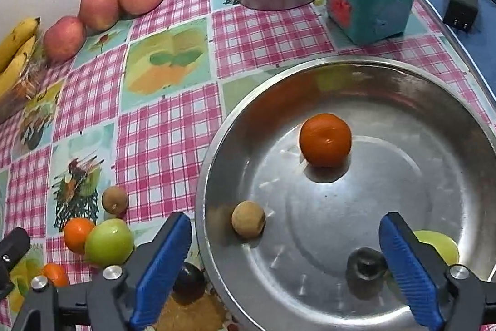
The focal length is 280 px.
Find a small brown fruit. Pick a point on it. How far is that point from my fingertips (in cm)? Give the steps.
Where the fingertips would meet: at (285, 218), depth ~ 12.9 cm
Small brown fruit: at (247, 219), depth ~ 18.9 cm
Ahead = object depth - fingertip depth = 18.9 - 12.9 = 6.0 cm
Right of the fingertips ~ -2.6 cm
Down from the fingertips ~ 1.8 cm
Straight-line distance = sqrt(ahead**2 + right**2 + down**2) = sqrt(6.0**2 + (-2.6)**2 + 1.8**2) = 6.8 cm
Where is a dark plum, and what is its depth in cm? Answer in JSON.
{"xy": [188, 277], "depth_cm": 17.8}
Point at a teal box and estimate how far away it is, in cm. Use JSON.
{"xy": [369, 0], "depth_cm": 21.3}
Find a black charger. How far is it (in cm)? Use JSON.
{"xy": [460, 4], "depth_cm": 24.0}
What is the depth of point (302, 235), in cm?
20.0
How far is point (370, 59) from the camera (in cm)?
21.9
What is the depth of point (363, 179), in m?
0.212
